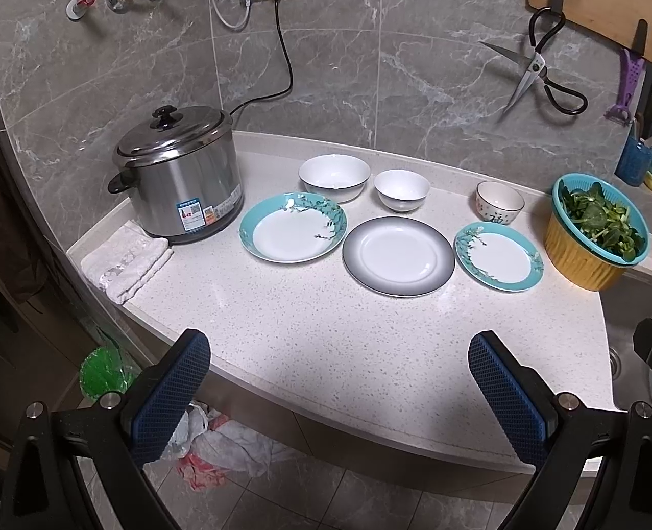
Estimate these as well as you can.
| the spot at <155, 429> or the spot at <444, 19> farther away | the spot at <444, 19> |
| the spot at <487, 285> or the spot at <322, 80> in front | the spot at <487, 285> |
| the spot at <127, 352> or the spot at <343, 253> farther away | the spot at <127, 352> |
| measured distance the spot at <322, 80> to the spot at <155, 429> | 750 mm |
